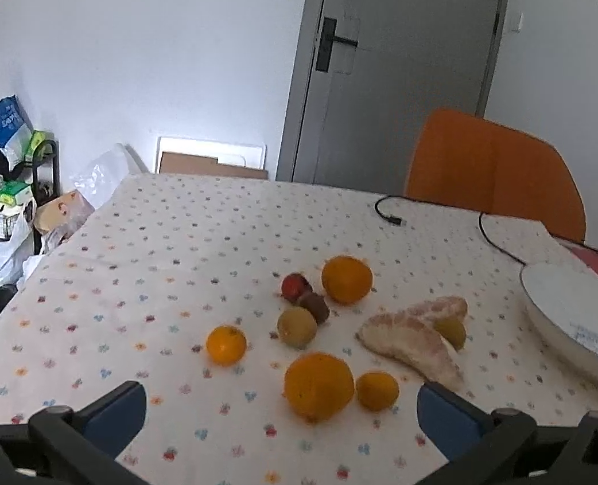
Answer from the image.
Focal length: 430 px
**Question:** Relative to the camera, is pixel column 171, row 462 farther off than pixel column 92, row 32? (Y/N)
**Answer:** N

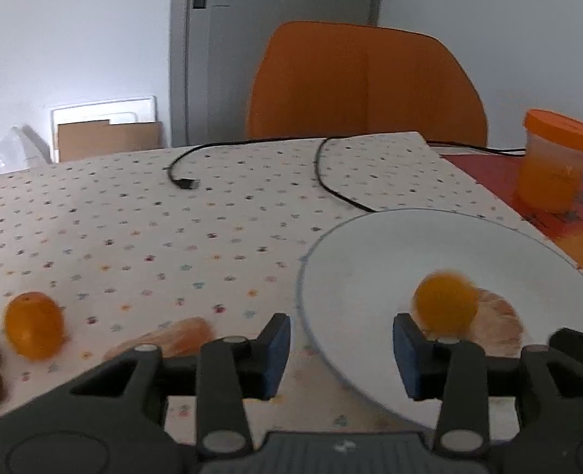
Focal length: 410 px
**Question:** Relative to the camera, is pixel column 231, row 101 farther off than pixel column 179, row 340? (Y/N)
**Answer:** Y

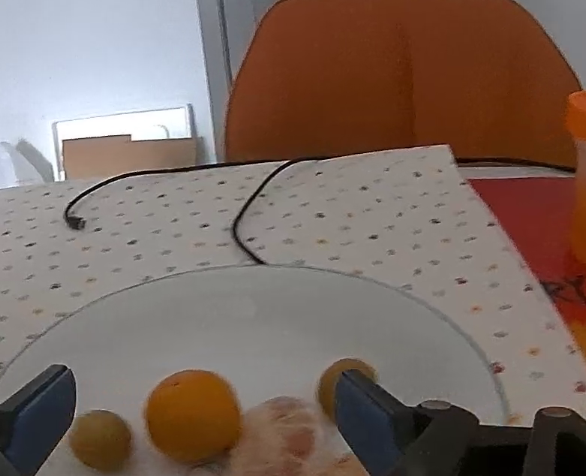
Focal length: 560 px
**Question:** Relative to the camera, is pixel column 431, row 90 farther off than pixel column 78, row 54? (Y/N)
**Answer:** N

